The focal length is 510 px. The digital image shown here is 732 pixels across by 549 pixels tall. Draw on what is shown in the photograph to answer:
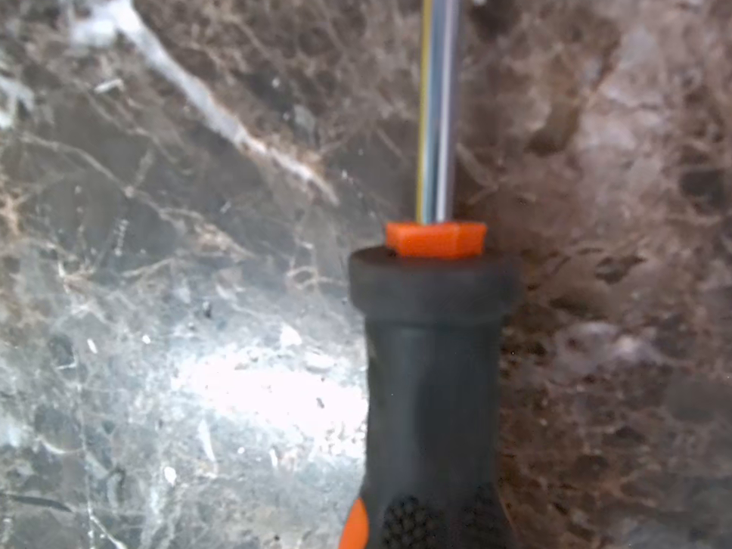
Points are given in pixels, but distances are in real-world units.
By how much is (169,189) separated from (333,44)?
0.039m

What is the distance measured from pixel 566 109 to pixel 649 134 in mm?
13

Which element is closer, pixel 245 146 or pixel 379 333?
pixel 379 333

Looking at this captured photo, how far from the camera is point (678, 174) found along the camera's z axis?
0.238 feet

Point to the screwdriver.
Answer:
(430, 403)

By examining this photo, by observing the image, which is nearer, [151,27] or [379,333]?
[379,333]

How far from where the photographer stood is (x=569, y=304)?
0.081m

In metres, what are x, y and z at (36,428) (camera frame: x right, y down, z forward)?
(-0.074, 0.033, 0.122)

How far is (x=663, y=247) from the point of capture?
7.5 cm

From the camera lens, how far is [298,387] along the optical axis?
3.93 inches

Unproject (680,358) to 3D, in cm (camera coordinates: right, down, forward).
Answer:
(5.2, 1.3, 7.7)

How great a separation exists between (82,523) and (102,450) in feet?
0.074

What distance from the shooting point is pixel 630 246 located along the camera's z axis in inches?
3.01

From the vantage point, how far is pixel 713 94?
0.227ft

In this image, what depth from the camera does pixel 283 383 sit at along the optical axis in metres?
0.100

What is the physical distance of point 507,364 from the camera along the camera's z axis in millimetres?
86

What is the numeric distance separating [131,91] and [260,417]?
0.060 metres
